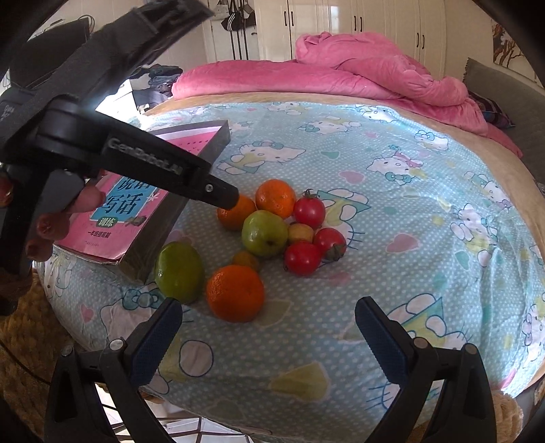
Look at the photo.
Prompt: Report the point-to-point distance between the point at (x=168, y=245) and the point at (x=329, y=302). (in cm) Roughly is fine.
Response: 13

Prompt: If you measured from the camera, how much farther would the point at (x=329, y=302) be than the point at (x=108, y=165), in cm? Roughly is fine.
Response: 9

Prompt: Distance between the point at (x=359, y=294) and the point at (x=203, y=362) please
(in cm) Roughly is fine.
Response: 12

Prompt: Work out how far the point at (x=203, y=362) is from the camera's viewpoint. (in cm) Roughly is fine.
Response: 12

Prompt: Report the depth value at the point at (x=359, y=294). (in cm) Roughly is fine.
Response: 14

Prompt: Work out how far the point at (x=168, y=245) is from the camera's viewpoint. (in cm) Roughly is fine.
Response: 16

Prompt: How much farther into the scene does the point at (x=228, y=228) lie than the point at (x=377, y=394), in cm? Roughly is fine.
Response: 10

